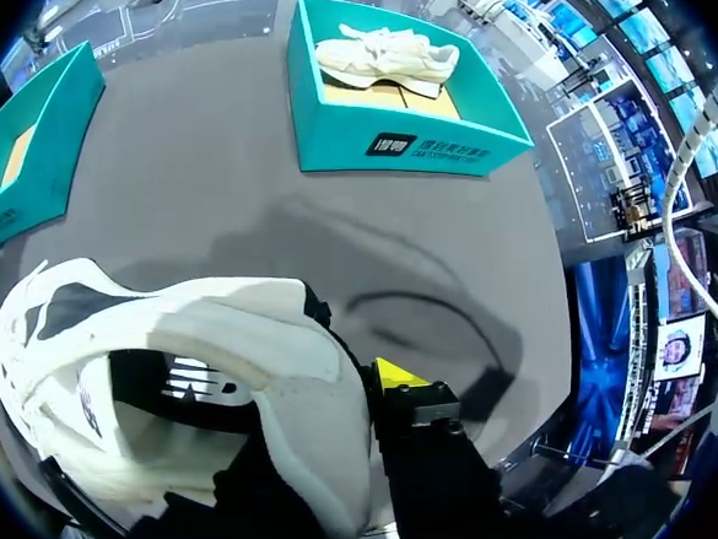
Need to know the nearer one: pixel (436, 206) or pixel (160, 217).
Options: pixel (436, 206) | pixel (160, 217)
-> pixel (160, 217)
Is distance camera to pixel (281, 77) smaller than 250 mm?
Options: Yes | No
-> No
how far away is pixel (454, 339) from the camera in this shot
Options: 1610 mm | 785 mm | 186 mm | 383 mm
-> 383 mm
